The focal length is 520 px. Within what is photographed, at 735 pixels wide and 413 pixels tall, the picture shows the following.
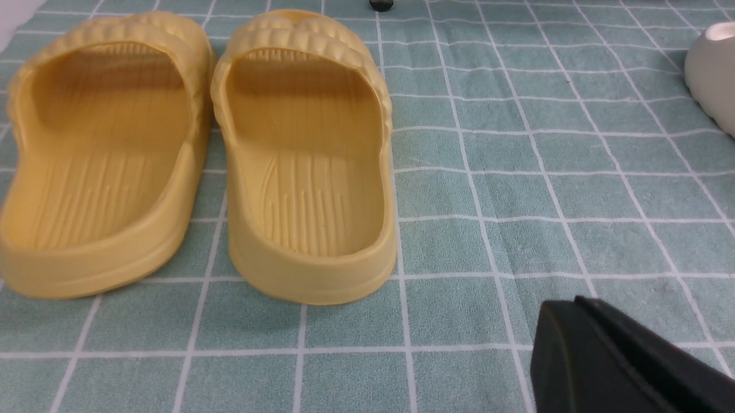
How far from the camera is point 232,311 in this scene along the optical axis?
24.3 cm

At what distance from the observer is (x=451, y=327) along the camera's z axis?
0.24 metres

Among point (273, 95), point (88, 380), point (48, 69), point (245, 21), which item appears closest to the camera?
point (88, 380)

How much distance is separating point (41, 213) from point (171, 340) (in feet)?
0.31

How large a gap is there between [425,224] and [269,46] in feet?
0.42

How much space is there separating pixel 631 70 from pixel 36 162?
412mm

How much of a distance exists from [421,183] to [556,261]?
3.44 inches

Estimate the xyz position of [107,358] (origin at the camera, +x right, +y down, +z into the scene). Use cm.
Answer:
(-11.3, 6.3, 22.5)

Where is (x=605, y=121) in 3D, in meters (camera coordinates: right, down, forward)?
(0.163, -0.063, 0.361)

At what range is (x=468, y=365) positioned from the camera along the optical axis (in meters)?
0.23

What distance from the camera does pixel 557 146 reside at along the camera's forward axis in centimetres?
34.0

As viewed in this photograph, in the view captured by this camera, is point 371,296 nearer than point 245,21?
Yes

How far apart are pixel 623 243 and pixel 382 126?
0.483ft

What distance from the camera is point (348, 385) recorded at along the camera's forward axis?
0.22 metres

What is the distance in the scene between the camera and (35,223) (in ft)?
0.82

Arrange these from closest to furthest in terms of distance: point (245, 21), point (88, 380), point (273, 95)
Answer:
point (88, 380) → point (273, 95) → point (245, 21)

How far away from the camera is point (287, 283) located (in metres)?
0.23

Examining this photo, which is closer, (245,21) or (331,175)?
(331,175)

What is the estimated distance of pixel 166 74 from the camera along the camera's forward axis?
343 millimetres

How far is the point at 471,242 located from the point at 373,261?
6.6 centimetres

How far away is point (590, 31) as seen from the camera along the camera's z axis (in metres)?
0.45

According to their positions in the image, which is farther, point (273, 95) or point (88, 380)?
point (273, 95)

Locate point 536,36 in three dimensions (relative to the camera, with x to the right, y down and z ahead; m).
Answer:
(0.141, -0.150, 0.443)
